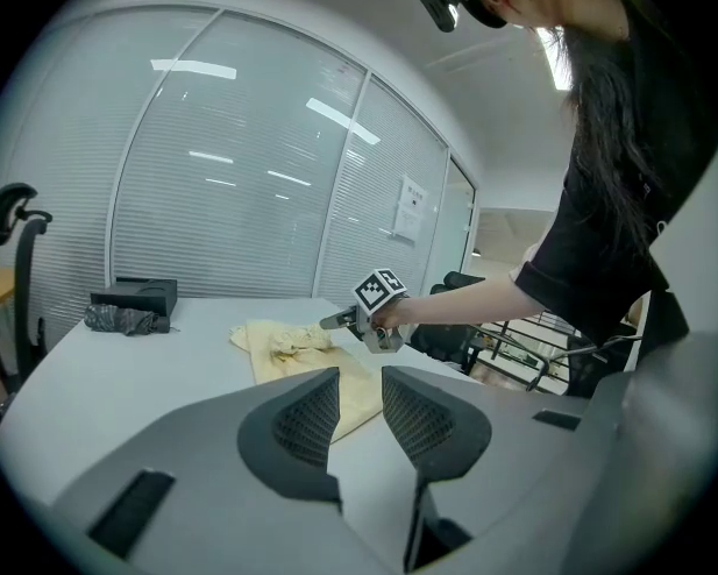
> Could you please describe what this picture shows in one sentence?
A person with long dark hair and a black top holds a device with a black-and-white marker cube over a pale yellow cloth on a white table, in a room with glass partitions.
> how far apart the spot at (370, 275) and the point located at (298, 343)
~245 mm.
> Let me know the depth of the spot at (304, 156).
~753 mm.
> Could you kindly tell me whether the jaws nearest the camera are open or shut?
The jaws nearest the camera are open.
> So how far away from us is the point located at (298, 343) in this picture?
~407 mm.
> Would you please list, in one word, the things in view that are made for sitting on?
Chairs
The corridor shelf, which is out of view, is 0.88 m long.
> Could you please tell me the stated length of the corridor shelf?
The corridor shelf is stated to be 0.88 m long.
